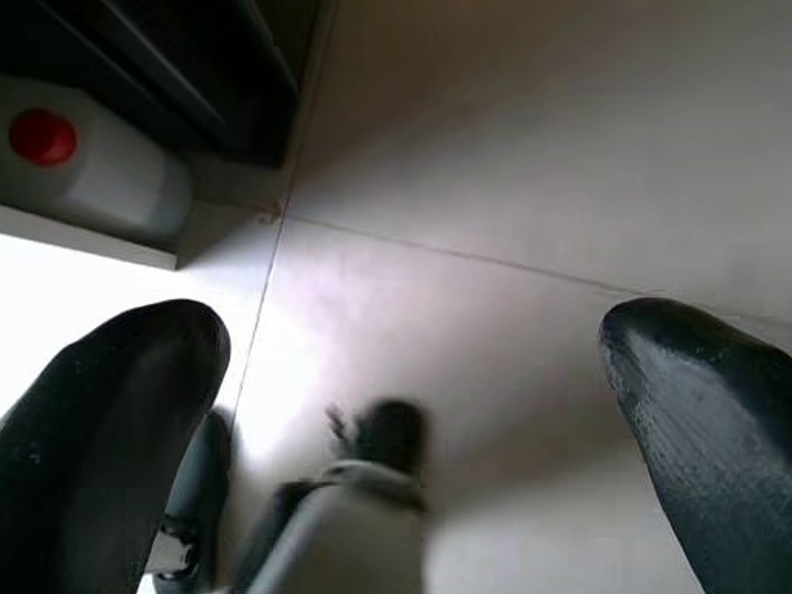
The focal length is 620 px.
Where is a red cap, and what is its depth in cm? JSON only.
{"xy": [42, 152], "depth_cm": 46.7}
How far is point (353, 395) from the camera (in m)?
0.68
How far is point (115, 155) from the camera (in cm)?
53.2
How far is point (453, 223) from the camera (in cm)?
69.2
